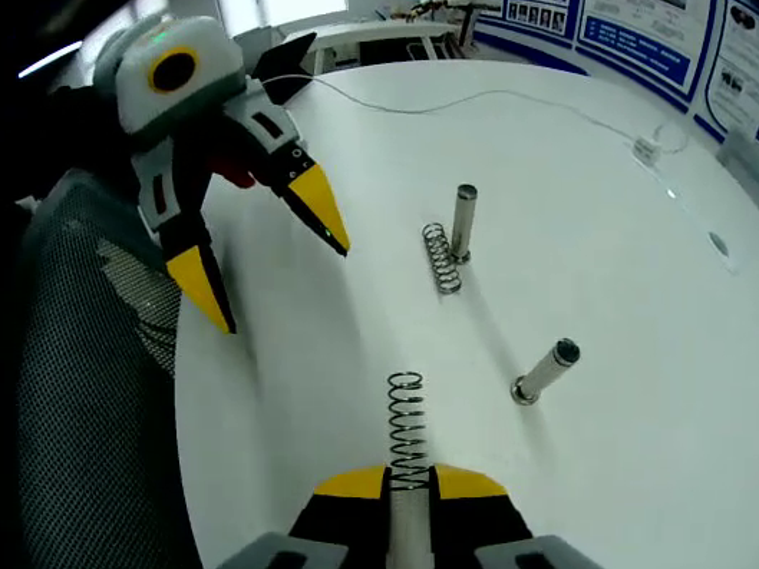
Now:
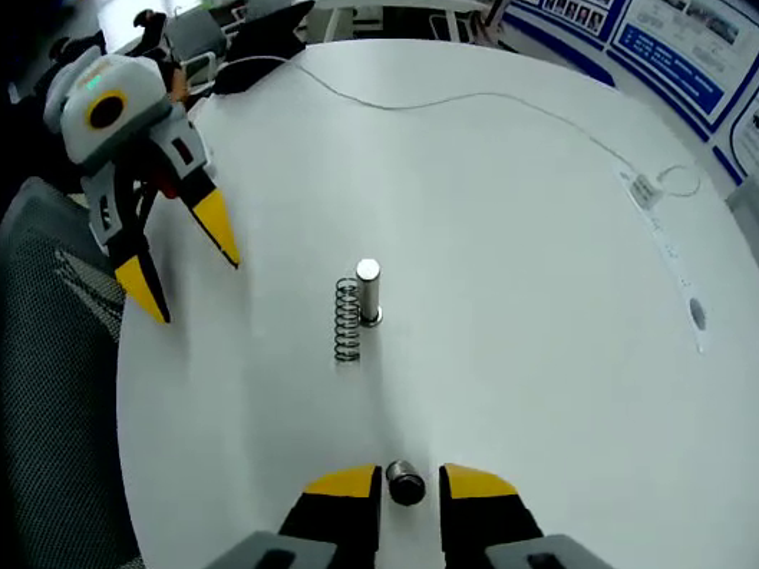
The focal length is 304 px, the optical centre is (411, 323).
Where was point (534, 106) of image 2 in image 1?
[534, 98]
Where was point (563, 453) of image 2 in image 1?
[652, 359]
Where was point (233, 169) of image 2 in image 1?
hidden
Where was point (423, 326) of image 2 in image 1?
[505, 261]
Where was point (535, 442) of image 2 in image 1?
[628, 350]
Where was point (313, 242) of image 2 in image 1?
[384, 209]
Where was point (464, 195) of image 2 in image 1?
[504, 165]
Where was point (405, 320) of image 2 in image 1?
[488, 258]
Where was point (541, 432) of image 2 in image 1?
[629, 341]
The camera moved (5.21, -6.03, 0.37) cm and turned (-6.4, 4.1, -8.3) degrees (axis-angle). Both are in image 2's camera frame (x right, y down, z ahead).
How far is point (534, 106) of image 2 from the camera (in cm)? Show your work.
Same point in image 1: (534, 98)
Lens distortion: too large to triangulate
Depth: about 35.1 cm
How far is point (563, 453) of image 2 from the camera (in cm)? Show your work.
Same point in image 1: (652, 359)
Lens distortion: too large to triangulate
Depth: about 17.9 cm
